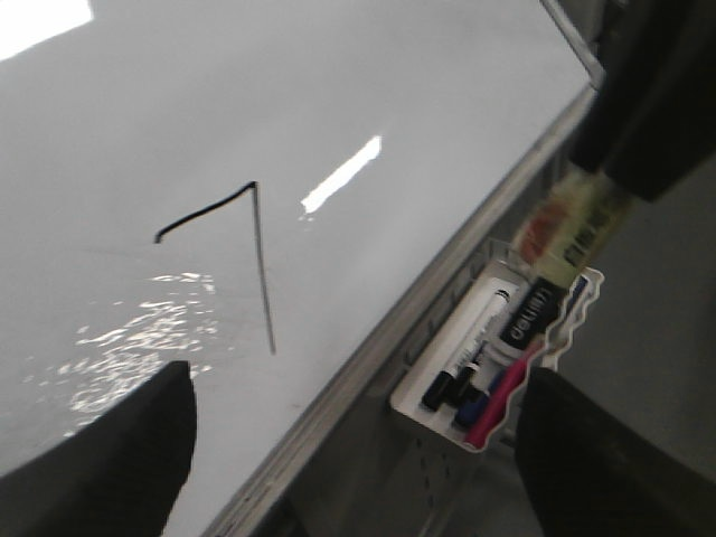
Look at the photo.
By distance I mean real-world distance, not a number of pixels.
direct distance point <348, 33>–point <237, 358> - 22.7 centimeters
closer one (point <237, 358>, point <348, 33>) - Point <237, 358>
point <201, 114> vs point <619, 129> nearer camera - Point <619, 129>
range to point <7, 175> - 24.4 centimeters
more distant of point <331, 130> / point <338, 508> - Point <338, 508>
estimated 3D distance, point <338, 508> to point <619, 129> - 37.4 centimeters
